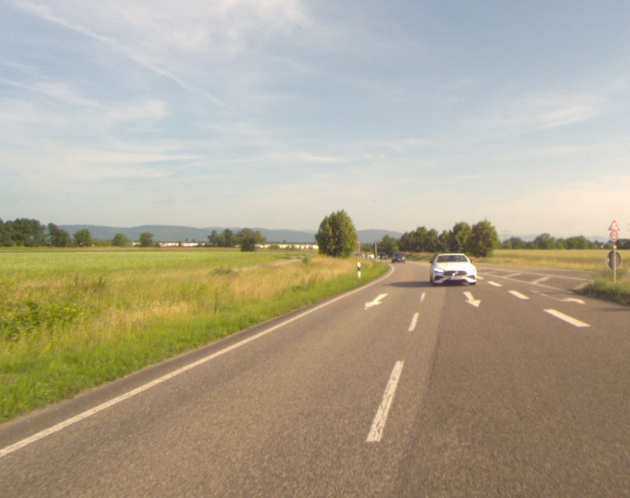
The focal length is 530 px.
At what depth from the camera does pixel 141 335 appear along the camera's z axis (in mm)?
12155

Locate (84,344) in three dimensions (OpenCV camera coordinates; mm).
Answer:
(-4102, 1789, 11063)

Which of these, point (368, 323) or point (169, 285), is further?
point (169, 285)

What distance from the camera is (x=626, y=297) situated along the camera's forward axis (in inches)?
512

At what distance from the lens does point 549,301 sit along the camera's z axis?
14.9m

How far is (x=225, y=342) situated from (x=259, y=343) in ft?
2.30

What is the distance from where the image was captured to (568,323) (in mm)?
10484

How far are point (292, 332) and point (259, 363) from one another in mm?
3117

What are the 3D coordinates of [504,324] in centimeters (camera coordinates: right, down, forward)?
(420, 165, 1091)

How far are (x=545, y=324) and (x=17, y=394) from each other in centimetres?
911

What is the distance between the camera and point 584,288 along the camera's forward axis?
18.9m

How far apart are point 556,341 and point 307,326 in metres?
5.83

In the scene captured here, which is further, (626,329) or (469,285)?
(469,285)

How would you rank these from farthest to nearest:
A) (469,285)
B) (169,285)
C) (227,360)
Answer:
(469,285)
(169,285)
(227,360)

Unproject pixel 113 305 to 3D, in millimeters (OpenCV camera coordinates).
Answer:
(-5587, 1662, 17082)

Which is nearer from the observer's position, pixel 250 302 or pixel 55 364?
pixel 55 364

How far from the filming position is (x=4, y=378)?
349 inches

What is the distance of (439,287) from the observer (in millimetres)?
21744

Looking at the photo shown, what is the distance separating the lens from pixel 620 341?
807cm

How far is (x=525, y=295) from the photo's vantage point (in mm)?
16865

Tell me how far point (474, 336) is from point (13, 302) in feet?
38.7

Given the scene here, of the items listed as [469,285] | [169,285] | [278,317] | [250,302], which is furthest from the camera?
[469,285]

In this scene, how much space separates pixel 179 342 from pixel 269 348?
5.13 ft
